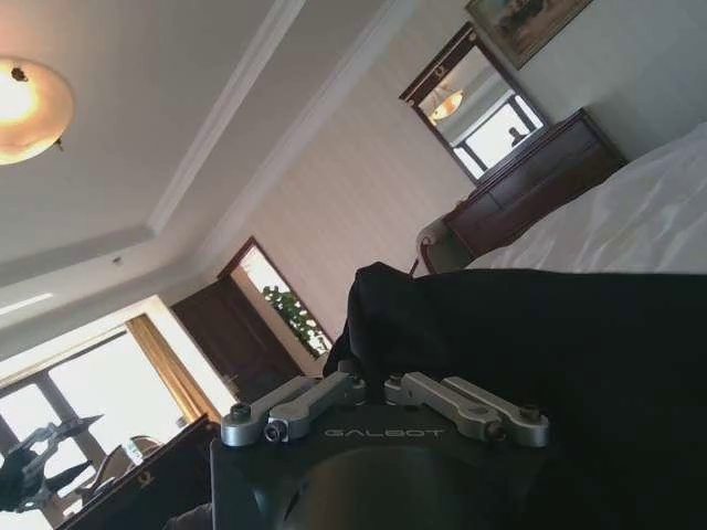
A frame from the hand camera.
The point at <367, 179> vs the point at <506, 123>: how much deeper into the scene is the first? Answer in m.
Answer: The gap is 0.7 m.
How much more remote from the camera is the point at <445, 255> than the point at <612, 226>? Answer in m.
Answer: Looks like 2.4 m.
what depth is the point at <333, 190> at
Answer in m.
Answer: I'd say 4.2 m.
Depth estimate for the point at <90, 234>, please. Answer in m.
Answer: Somewhere near 3.6 m.
I want to know how far the point at <506, 123> is from the point at <519, 84>. Answer in m.
Answer: They're about 0.3 m apart.
How long would a straight line from the point at <90, 234> to the point at <445, 255> be? Answer in m.
Answer: The distance is about 2.9 m.
